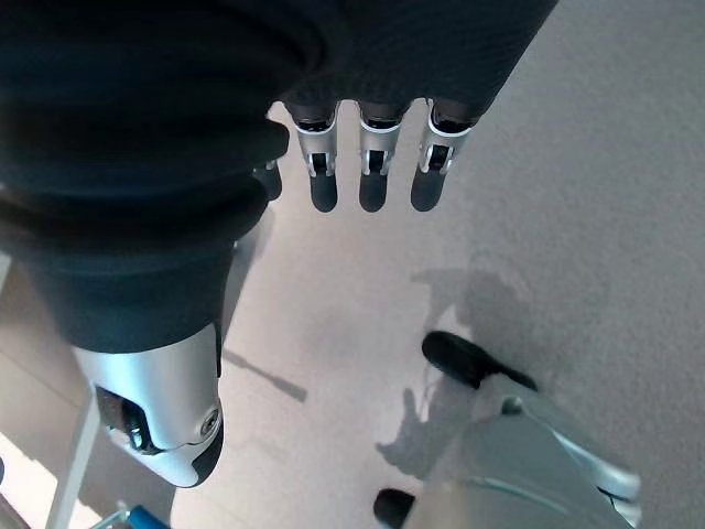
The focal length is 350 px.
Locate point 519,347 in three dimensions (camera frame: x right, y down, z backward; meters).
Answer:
(0.316, 0.115, -0.602)

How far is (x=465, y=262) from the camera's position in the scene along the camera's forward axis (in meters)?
0.647

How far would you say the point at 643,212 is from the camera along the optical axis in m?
0.556

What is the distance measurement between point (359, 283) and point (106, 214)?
66.9 cm

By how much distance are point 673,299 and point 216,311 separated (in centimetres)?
70.7

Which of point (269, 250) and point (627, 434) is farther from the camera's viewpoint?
point (269, 250)

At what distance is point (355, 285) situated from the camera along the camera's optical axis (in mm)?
723

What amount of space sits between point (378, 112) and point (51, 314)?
13.1 cm

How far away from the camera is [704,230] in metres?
0.525

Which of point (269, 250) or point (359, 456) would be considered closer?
point (359, 456)

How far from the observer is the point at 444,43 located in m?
0.074

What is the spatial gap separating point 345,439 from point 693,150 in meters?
0.772

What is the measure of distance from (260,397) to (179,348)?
75.9 centimetres

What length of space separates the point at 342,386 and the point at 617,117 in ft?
2.248

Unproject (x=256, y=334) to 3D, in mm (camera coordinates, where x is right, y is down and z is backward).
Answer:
(-186, 124, -806)

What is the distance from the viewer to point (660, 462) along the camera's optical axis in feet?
1.698

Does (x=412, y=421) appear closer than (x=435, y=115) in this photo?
No

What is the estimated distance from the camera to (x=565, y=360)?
0.576 metres

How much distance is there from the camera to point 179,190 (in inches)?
2.37

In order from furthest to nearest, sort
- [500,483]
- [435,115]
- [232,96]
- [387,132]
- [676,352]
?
[676,352] > [500,483] > [387,132] > [435,115] > [232,96]

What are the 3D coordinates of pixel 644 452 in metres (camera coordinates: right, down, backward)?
(0.471, 0.262, -0.526)

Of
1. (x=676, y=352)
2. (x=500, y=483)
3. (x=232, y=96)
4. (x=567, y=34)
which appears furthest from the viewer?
(x=567, y=34)

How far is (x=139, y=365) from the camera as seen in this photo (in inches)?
3.04
